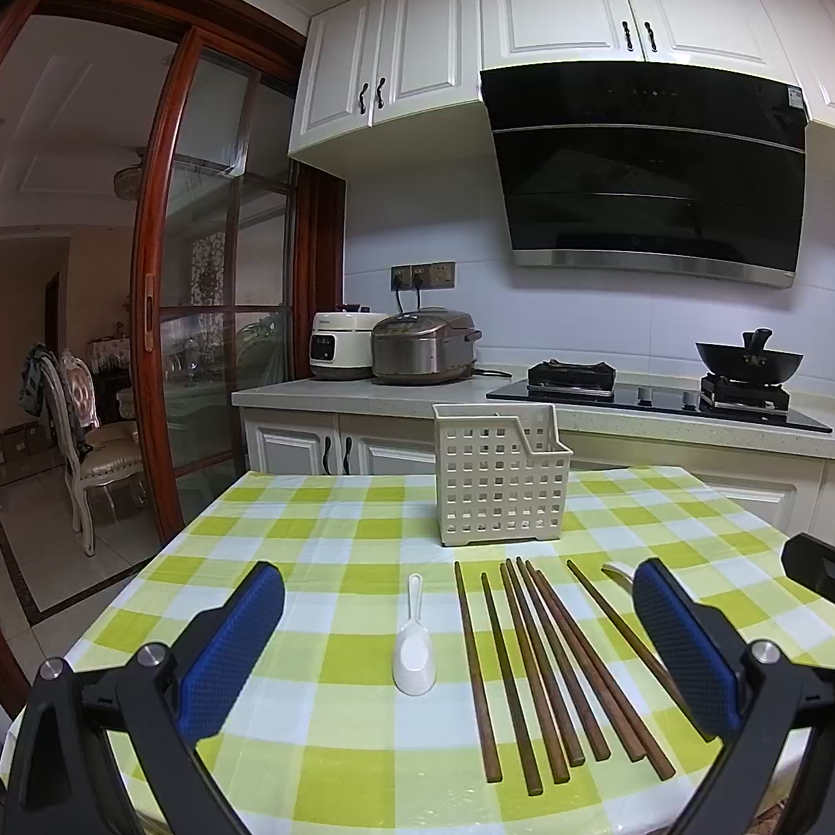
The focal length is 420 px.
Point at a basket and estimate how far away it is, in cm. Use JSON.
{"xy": [504, 463], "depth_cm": 44.7}
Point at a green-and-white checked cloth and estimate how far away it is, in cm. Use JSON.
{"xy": [333, 766], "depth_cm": 18.9}
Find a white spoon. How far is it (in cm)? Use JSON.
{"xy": [413, 652], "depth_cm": 27.5}
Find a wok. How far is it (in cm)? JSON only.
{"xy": [747, 362], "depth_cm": 79.3}
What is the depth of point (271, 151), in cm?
120.5
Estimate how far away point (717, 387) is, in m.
0.861
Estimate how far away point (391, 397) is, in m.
0.942
